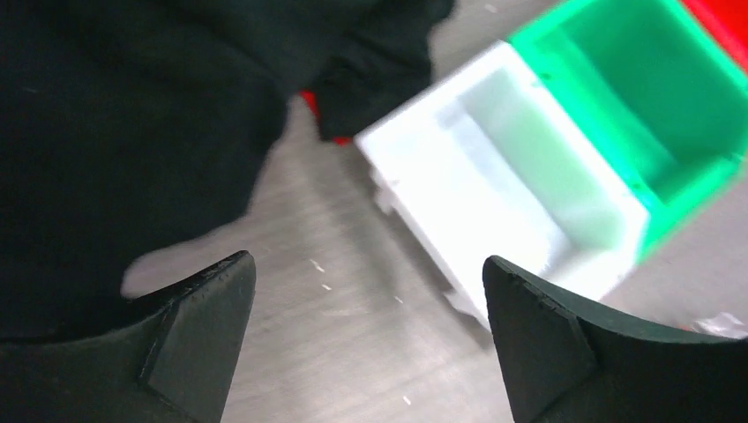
If the gripper moves 8 cm in the direction it points, is it still short of the white bin at (497, 181), or not? (yes/no)
Answer:
yes
lateral offset of the white bin at (497, 181) from the gripper fingers, in cm? Roughly is fine. Tell me briefly.
Answer:
10 cm to the right or so.
